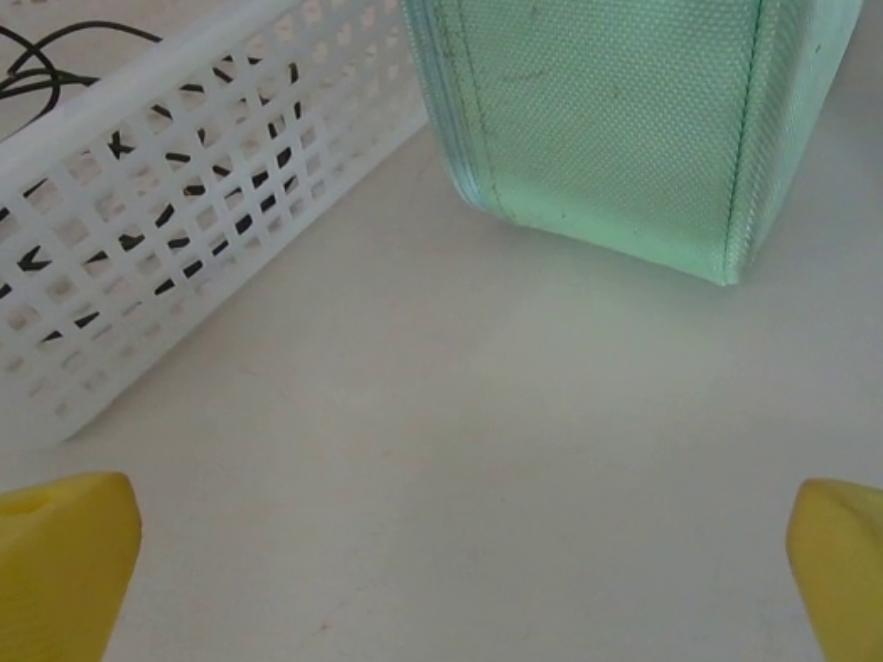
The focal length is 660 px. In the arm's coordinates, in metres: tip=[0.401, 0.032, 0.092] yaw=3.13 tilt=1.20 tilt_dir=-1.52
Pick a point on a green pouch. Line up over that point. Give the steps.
Green pouch: at (627, 37)
Going straight down, the gripper lands at: (514, 644)
Offset right in the picture ≈ 0.037 m
Offset up in the picture ≈ 0.091 m
Picture right, in the arm's axes = (cos(yaw), sin(yaw)) = (cos(3.13), sin(3.13)) = (-1.000, 0.012)
Picture up, in the arm's axes = (-sin(yaw), cos(yaw)) = (-0.012, -1.000)
Move = offset right × picture right + offset up × picture up = 0.037 × (-1.000, 0.012) + 0.091 × (-0.012, -1.000) = (-0.038, -0.091) m
Goal = tip + move = (0.401, 0.032) + (-0.038, -0.091) = (0.363, -0.059) m
Distance to move = √((-0.038)² + (-0.091)²) = 0.099 m
Lined up to begin with (within 0.02 m)? 0.099 ≥ 0.02, so no
